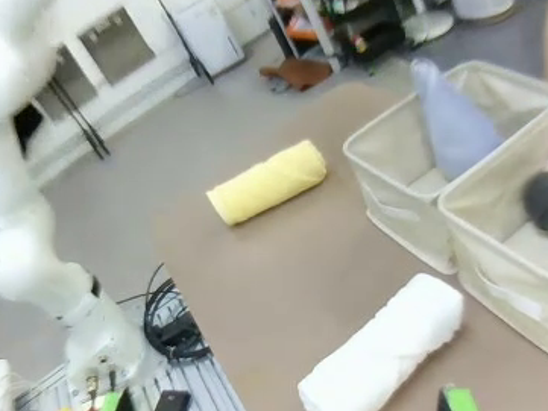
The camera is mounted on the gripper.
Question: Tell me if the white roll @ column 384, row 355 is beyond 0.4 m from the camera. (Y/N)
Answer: Y

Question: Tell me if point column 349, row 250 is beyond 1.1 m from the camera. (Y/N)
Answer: N

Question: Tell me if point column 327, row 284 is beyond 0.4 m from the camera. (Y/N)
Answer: Y

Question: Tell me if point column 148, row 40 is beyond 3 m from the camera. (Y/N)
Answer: Y

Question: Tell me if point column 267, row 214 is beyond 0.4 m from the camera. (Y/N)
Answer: Y

